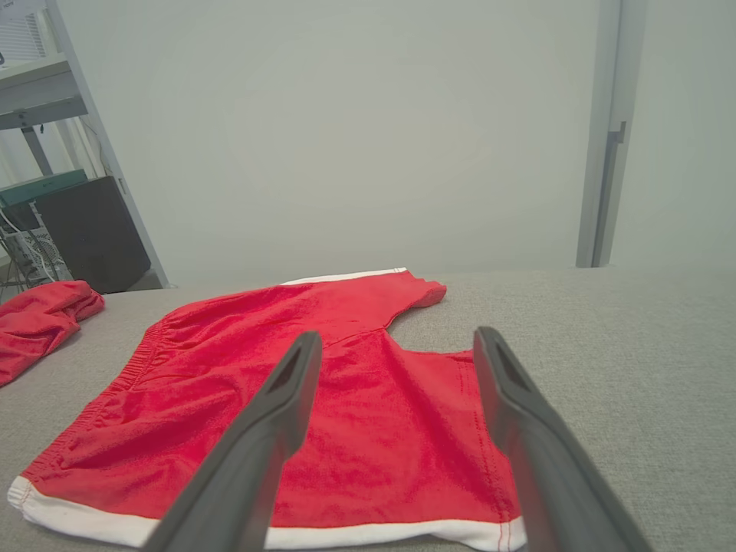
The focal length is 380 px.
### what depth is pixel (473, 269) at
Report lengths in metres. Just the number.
0.765

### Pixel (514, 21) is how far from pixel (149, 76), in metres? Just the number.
0.664

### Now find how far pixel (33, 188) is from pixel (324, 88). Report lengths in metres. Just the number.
1.122

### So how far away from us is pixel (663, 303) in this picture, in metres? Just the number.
0.333

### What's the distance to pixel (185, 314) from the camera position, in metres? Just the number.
0.376

